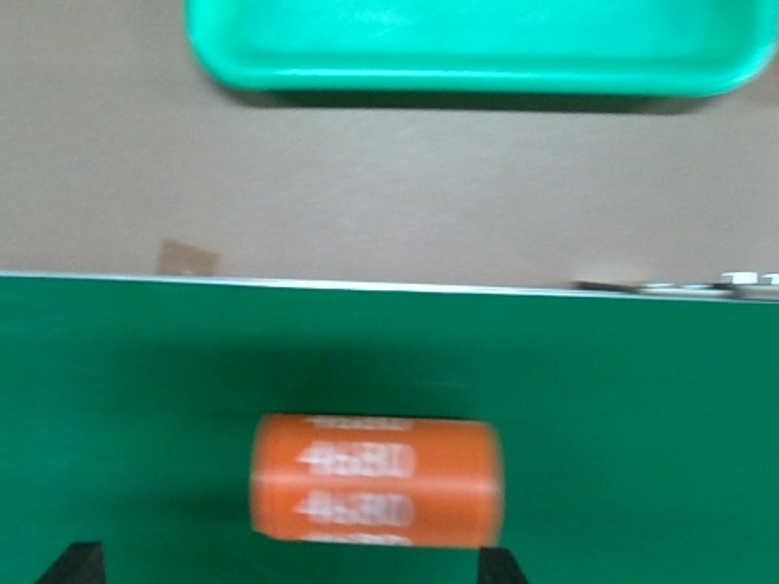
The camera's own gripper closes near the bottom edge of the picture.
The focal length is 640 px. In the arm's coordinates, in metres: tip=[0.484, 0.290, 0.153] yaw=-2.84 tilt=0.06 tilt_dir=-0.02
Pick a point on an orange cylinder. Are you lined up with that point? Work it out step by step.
Orange cylinder: pixel (387, 481)
Where the gripper would land: (309, 514)
Error right in the picture ~ 0.024 m
Error up in the picture ~ 0.010 m
Picture right, in the arm's axes = (cos(yaw), sin(yaw)) = (cos(-2.84), sin(-2.84)) = (-0.955, -0.297)
Picture up, in the arm's axes = (-sin(yaw), cos(yaw)) = (0.297, -0.955)
Move = error right * picture right + error up * picture up = 0.024 * (-0.955, -0.297) + 0.010 * (0.297, -0.955) = (-0.020, -0.017) m
Target = tip + move = (0.484, 0.290) + (-0.020, -0.017) = (0.464, 0.273) m
Length of the move = sqrt((-0.020)**2 + (-0.017)**2) = 0.026 m
Lined up (within 0.02 m)? 0.026 >= 0.02, so no
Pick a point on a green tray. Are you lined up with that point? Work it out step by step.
Green tray: pixel (507, 13)
Where the gripper would land: (309, 514)
Error right in the picture ~ 0.083 m
Error up in the picture ~ 0.192 m
Picture right, in the arm's axes = (cos(yaw), sin(yaw)) = (cos(-2.84), sin(-2.84)) = (-0.955, -0.297)
Picture up, in the arm's axes = (-sin(yaw), cos(yaw)) = (0.297, -0.955)
Move = error right * picture right + error up * picture up = 0.083 * (-0.955, -0.297) + 0.192 * (0.297, -0.955) = (-0.022, -0.208) m
Target = tip + move = (0.484, 0.290) + (-0.022, -0.208) = (0.462, 0.082) m
Length of the move = sqrt((-0.022)**2 + (-0.208)**2) = 0.209 m
Lined up (within 0.02 m)? 0.209 >= 0.02, so no
